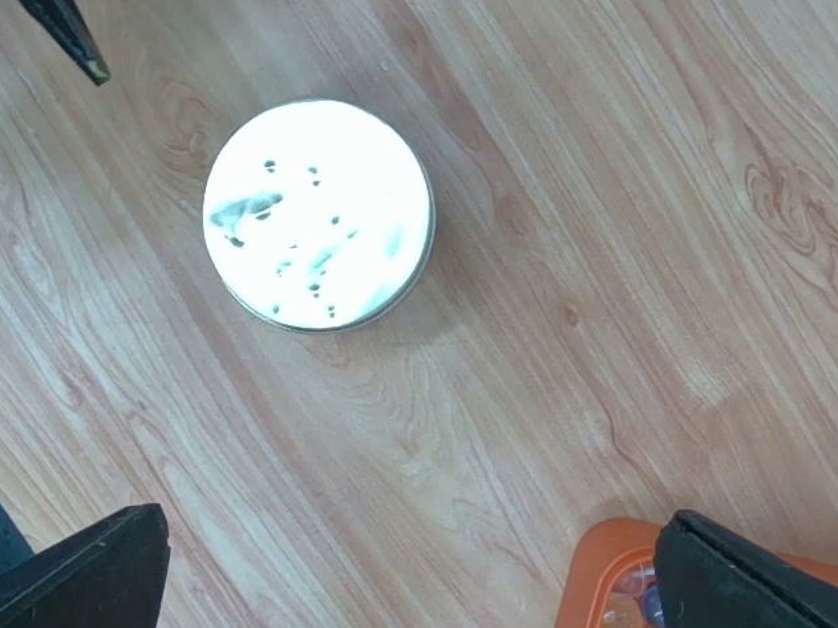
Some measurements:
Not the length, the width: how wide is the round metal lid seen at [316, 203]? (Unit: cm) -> Probably around 7.8 cm.
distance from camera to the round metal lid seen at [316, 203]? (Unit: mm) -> Roughly 286 mm.
